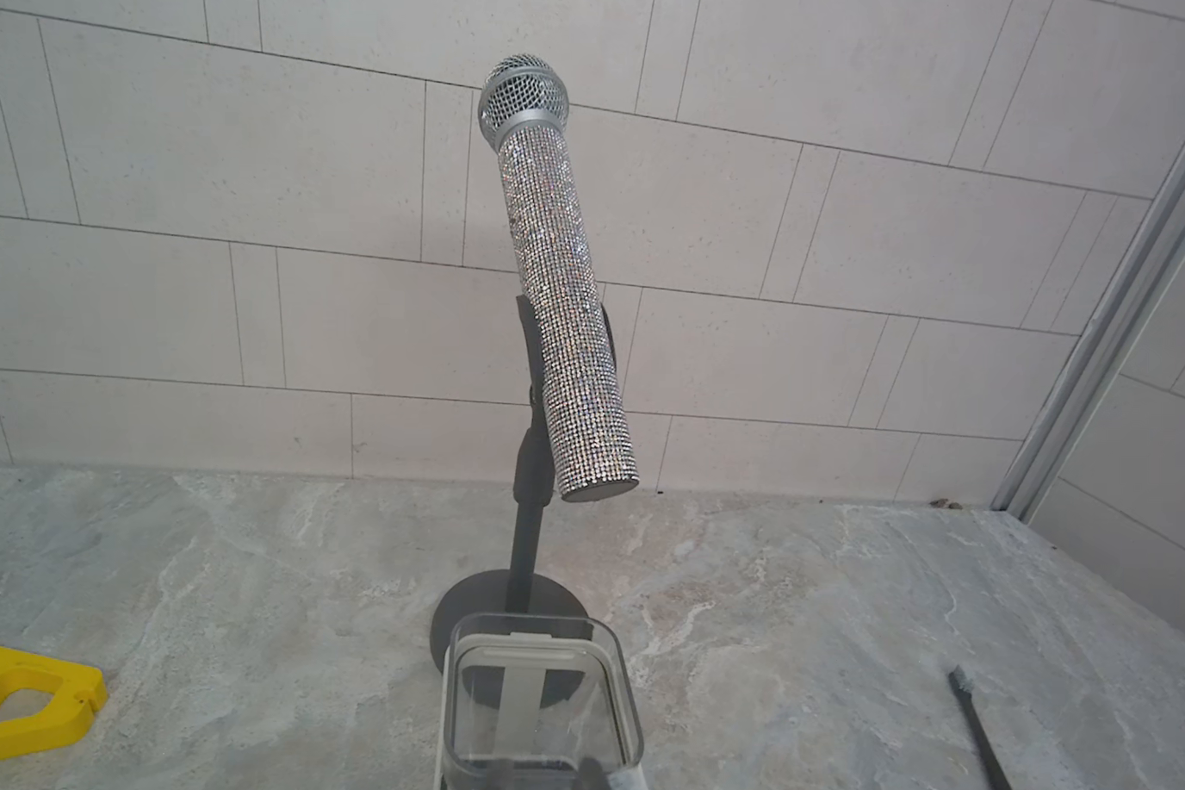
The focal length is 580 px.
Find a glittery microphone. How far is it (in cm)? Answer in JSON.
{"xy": [526, 101], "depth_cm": 29.8}
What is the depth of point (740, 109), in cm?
48.3
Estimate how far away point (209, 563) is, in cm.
42.3
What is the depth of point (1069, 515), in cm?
64.7
